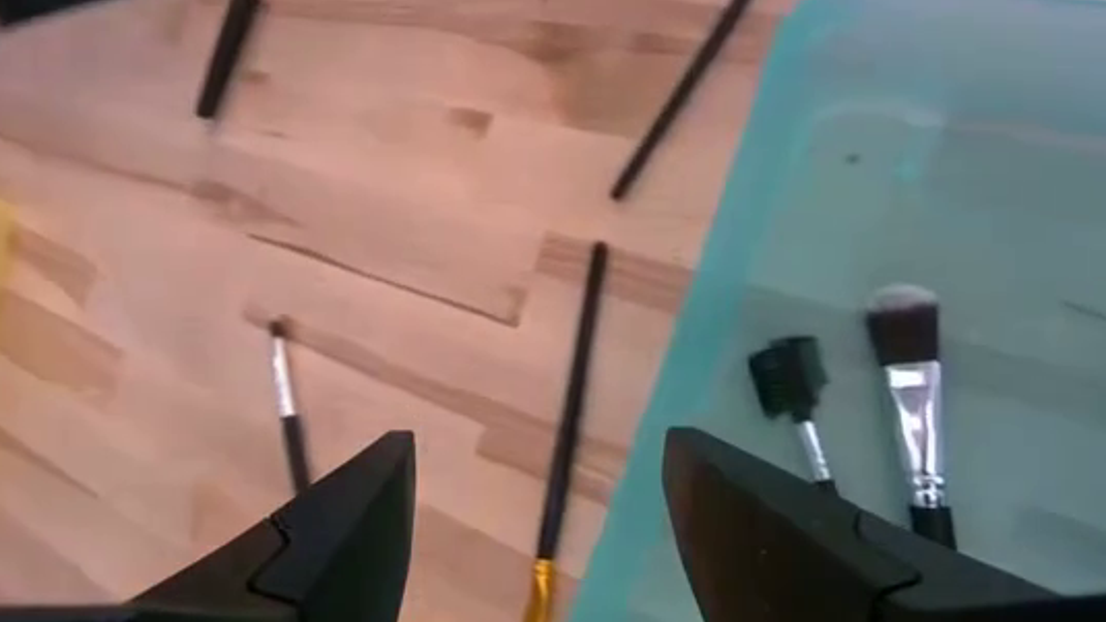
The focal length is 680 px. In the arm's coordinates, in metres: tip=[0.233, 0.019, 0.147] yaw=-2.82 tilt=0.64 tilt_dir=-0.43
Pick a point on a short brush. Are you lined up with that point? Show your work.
Short brush: pixel (290, 406)
Going straight down, the gripper lands at: (723, 425)
Offset right in the image ≈ -0.206 m
Offset up in the image ≈ 0.004 m
Image right, in the arm's axes = (cos(yaw), sin(yaw)) = (cos(-2.82), sin(-2.82)) = (-0.949, -0.316)
Image up, in the arm's axes = (-sin(yaw), cos(yaw)) = (0.316, -0.949)
Move = offset right × image right + offset up × image up = -0.206 × (-0.949, -0.316) + 0.004 × (0.316, -0.949) = (0.197, 0.061) m
Goal = tip + move = (0.233, 0.019) + (0.197, 0.061) = (0.430, 0.080) m
Distance to move = √(0.197² + 0.061²) = 0.206 m
Lined up (within 0.02 m)? 0.206 ≥ 0.02, so no
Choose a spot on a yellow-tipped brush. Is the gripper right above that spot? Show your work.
Yellow-tipped brush: pixel (569, 439)
Going straight down, the gripper lands at: (723, 425)
Offset right in the image ≈ -0.059 m
Offset up in the image ≈ -0.007 m
Image right, in the arm's axes = (cos(yaw), sin(yaw)) = (cos(-2.82), sin(-2.82)) = (-0.949, -0.316)
Image up, in the arm's axes = (-sin(yaw), cos(yaw)) = (0.316, -0.949)
Move = offset right × image right + offset up × image up = -0.059 × (-0.949, -0.316) + (-0.007) × (0.316, -0.949) = (0.054, 0.025) m
Goal = tip + move = (0.233, 0.019) + (0.054, 0.025) = (0.287, 0.044) m
Distance to move = √(0.054² + 0.025²) = 0.060 m
Lined up (within 0.02 m)? 0.060 ≥ 0.02, so no
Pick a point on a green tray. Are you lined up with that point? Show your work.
Green tray: pixel (1030, 253)
Going straight down, the gripper lands at: (723, 425)
Offset right in the image ≈ 0.095 m
Offset up in the image ≈ 0.057 m
Image right, in the arm's axes = (cos(yaw), sin(yaw)) = (cos(-2.82), sin(-2.82)) = (-0.949, -0.316)
Image up, in the arm's axes = (-sin(yaw), cos(yaw)) = (0.316, -0.949)
Move = offset right × image right + offset up × image up = 0.095 × (-0.949, -0.316) + 0.057 × (0.316, -0.949) = (-0.072, -0.084) m
Goal = tip + move = (0.233, 0.019) + (-0.072, -0.084) = (0.161, -0.065) m
Distance to move = √((-0.072)² + (-0.084)²) = 0.111 m
Lined up (within 0.02 m)? 0.111 ≥ 0.02, so no
